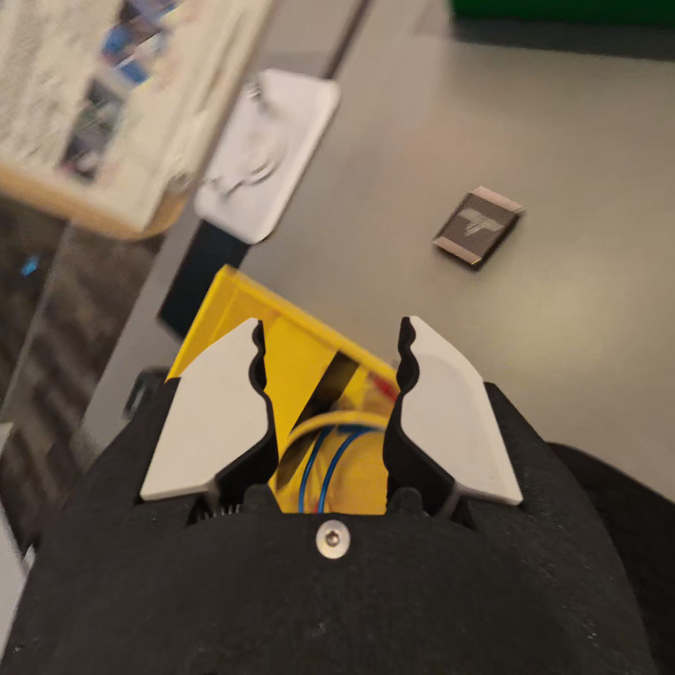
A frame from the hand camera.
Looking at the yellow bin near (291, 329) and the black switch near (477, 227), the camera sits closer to the black switch.
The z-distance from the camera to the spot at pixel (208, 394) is 8.3 centimetres.
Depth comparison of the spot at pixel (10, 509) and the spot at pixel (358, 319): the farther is the spot at pixel (10, 509).
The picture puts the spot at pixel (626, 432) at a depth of 22.8 centimetres.
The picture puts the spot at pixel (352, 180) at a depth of 34.8 centimetres.
